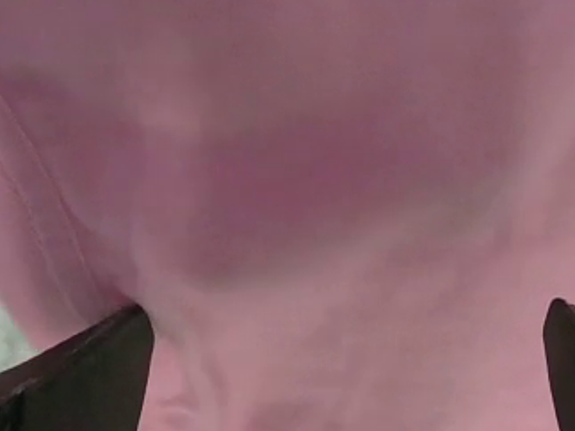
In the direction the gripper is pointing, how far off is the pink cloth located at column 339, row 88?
2.9 centimetres
